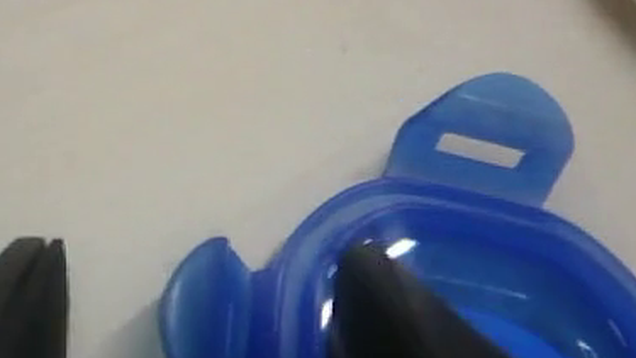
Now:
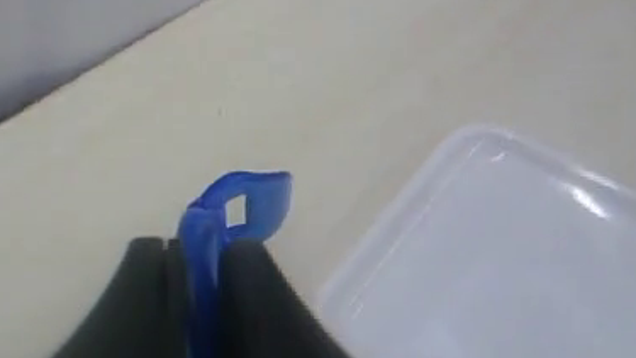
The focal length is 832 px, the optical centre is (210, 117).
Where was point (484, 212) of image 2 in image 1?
out of view
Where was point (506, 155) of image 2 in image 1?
out of view
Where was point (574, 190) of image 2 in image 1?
out of view
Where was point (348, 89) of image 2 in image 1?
out of view
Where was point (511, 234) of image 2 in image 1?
out of view
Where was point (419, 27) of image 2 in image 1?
out of view
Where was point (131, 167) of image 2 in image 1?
out of view
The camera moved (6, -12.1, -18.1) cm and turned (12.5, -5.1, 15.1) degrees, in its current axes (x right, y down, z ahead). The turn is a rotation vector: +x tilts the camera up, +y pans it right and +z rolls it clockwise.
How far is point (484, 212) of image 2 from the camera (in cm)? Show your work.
In image 1: out of view, so can't triangulate
Estimated depth ≈ 45.7 cm
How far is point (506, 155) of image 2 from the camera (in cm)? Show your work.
In image 1: out of view, so can't triangulate
Estimated depth ≈ 48.9 cm
